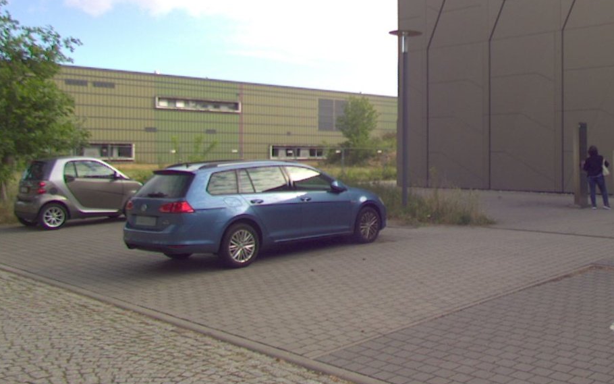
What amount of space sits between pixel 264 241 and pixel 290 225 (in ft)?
1.61

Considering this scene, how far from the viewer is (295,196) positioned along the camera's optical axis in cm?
1050

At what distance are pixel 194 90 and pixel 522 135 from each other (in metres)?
63.8

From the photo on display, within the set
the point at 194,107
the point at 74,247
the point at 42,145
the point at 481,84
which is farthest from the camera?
the point at 194,107

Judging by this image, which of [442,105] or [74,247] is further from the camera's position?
[442,105]

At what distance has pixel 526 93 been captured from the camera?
20.4 metres

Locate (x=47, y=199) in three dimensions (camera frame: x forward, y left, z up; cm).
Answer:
(1571, 549, -12)

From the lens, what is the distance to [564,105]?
19.3m

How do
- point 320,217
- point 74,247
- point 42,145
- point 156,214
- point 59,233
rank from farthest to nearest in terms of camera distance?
point 42,145 > point 59,233 > point 74,247 > point 320,217 > point 156,214

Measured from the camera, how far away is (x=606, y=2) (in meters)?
18.1

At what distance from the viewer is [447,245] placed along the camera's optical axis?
11.0 meters

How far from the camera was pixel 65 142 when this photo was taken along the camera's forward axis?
20.5 m

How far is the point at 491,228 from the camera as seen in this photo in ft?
42.7

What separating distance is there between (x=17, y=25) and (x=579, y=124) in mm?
14279

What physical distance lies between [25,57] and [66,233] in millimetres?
5846

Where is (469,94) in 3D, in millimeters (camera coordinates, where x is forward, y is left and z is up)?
(22083, -5518, 3180)

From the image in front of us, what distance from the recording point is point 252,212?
9922 millimetres

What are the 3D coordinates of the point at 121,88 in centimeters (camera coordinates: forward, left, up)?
(7520, 1928, 1079)

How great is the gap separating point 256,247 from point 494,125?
13.6 m

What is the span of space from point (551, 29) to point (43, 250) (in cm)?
1496

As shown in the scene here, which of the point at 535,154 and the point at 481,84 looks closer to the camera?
the point at 535,154

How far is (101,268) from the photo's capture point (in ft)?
35.0

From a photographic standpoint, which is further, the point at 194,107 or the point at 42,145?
the point at 194,107
